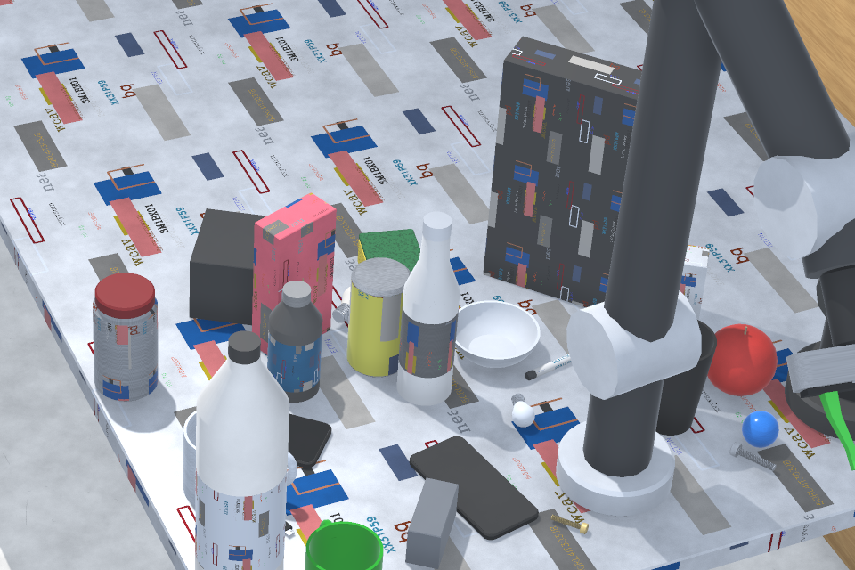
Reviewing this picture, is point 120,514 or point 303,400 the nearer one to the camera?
point 303,400

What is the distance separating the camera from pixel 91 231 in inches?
117.60

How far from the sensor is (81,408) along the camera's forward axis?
367.4 cm

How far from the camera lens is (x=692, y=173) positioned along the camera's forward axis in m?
2.42

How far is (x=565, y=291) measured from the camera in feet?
9.62

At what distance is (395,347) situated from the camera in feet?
9.16

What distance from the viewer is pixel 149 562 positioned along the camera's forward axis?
3.44 m

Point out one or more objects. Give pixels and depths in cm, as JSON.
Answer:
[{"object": "bowl", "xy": [495, 333], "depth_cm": 288.0}, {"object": "bottle", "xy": [296, 343], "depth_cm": 272.2}]

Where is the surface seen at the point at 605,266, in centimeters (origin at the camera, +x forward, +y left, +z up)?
(288.7, -20.0, 2.1)

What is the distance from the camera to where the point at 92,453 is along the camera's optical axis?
3601 millimetres

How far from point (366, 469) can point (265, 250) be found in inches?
10.24

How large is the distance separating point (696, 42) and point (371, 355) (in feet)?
2.10

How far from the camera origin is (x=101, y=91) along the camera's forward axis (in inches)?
126.36

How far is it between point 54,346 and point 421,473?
3.994ft

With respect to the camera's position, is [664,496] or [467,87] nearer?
[664,496]

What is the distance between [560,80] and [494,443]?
39.7cm

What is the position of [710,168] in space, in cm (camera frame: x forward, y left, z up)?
(316.1, -34.9, 14.3)

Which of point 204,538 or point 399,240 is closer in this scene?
point 204,538
